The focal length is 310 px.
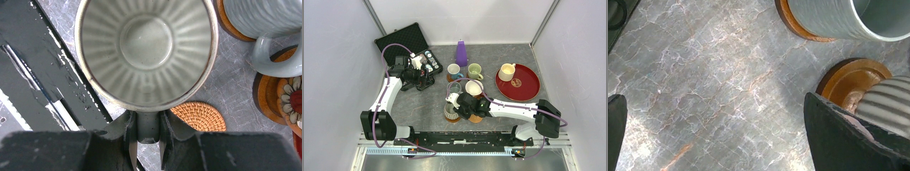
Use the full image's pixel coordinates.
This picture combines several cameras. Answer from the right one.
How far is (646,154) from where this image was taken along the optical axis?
0.952ft

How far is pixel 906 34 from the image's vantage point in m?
0.257

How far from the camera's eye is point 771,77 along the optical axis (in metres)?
0.326

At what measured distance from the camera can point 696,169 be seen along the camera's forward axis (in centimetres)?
31.7

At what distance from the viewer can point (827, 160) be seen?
0.124m

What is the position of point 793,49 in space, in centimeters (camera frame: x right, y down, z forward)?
(3.5, -3.8, 32.9)

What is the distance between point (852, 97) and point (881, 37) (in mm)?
121

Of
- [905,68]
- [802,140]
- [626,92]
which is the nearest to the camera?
[626,92]

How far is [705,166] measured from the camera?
1.049 ft

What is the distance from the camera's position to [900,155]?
0.083m

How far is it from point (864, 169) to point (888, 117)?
205 millimetres

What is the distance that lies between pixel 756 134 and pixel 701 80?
0.284 feet

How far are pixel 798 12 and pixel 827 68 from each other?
0.293 feet

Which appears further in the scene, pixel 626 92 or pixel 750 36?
pixel 750 36

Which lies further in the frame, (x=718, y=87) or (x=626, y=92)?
(x=718, y=87)

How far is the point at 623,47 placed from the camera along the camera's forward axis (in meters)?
0.257

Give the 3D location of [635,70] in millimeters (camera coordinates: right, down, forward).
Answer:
(-111, -14, 266)
